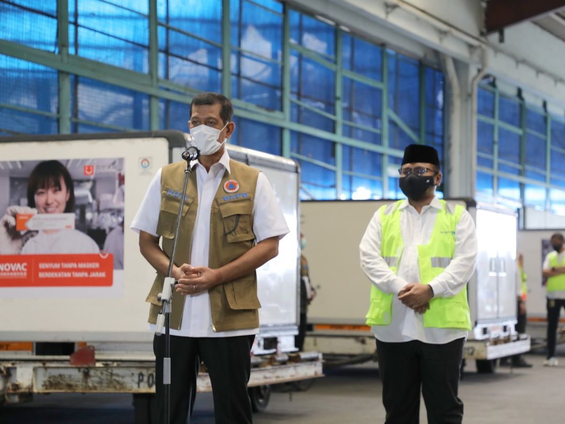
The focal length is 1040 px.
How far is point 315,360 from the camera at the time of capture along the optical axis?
10.8 metres

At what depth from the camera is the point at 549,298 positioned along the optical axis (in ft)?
56.0

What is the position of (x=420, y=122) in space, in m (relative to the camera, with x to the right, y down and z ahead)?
(3.65, -2.35, 27.51)

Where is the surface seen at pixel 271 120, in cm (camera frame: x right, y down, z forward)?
(-21, -185, 2117)

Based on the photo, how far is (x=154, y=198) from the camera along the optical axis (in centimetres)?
476

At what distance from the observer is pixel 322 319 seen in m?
14.2

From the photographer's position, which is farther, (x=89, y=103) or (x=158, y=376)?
(x=89, y=103)

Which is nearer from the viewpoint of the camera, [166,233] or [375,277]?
[166,233]

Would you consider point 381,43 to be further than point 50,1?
Yes

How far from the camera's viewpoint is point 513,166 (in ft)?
107

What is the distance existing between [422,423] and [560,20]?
22390 mm

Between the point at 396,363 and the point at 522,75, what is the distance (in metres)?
25.5

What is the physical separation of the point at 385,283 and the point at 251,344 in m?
1.38

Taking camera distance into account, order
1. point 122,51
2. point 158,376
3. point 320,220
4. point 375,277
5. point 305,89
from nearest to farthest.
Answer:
1. point 158,376
2. point 375,277
3. point 320,220
4. point 122,51
5. point 305,89

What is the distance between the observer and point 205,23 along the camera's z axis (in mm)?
19242

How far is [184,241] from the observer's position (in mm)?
4580

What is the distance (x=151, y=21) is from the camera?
17465 mm

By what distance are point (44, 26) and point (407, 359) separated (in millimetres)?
10730

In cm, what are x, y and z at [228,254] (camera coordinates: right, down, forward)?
(-24, 19, 456)

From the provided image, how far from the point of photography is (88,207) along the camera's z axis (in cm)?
856

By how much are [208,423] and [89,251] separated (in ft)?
7.49

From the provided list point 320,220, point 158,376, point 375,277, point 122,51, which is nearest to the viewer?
point 158,376

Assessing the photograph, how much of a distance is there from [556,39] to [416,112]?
7454 mm
